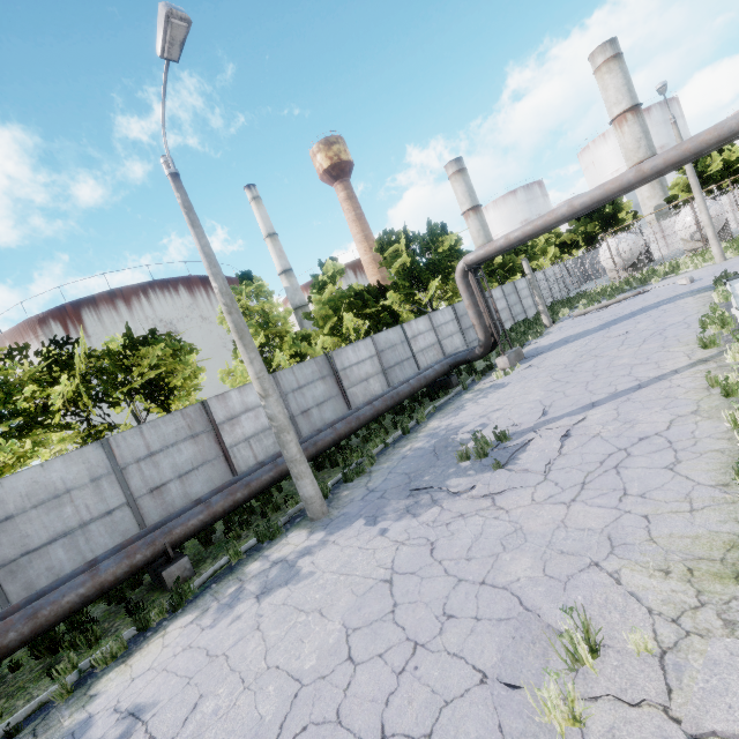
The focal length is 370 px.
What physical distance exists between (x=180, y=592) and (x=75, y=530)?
425 cm

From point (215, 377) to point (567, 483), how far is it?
77.1 m

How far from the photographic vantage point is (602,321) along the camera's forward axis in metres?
18.5

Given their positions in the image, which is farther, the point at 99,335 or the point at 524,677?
the point at 99,335

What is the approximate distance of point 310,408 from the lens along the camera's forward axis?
598 inches

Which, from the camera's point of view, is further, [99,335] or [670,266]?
[99,335]

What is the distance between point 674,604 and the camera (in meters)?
3.46

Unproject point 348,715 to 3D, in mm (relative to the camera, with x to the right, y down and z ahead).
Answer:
(-213, 3453, 3689)

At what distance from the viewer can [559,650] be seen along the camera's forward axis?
3475mm

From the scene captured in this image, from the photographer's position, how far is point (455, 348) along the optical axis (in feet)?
78.2

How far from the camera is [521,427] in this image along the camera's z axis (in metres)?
9.20

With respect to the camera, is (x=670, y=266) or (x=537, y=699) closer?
(x=537, y=699)

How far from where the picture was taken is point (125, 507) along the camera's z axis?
10.2 meters

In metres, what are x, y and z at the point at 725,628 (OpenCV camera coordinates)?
(2.99, 2.17, 3.10)

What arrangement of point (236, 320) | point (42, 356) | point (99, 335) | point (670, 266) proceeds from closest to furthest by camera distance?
point (236, 320) → point (42, 356) → point (670, 266) → point (99, 335)

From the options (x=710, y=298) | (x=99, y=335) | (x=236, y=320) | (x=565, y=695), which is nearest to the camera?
(x=565, y=695)

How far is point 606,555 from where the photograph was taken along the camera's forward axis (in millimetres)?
4320

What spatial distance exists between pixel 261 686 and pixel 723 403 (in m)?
8.49

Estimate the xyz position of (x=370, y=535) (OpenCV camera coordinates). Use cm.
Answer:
(1, 314, 701)

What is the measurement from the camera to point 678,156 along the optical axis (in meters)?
11.0

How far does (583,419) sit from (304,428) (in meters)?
9.94

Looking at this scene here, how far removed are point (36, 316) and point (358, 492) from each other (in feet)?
270

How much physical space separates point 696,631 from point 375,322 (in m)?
20.3
